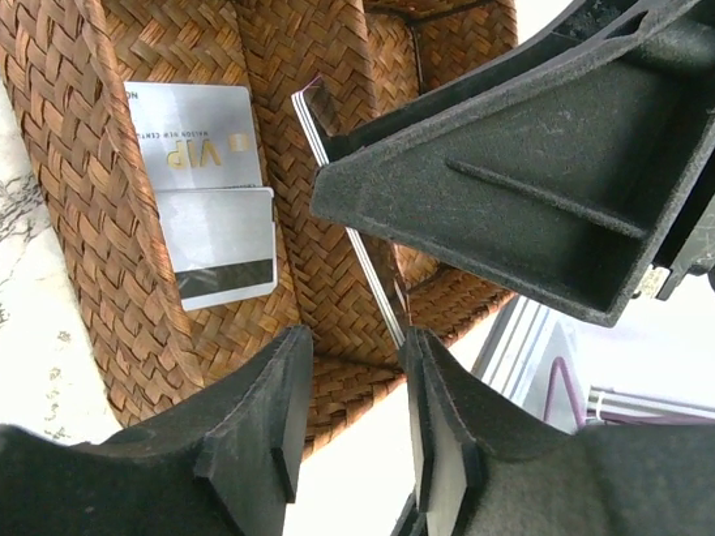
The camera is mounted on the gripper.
the woven tray at (51, 151) camera distance	17.3 centimeters.
pixel (80, 399) depth	20.8 centimeters.
distance camera to pixel (360, 61)	21.1 centimeters.
closer to camera (pixel (89, 278) vs pixel (365, 368))	Pixel (89, 278).
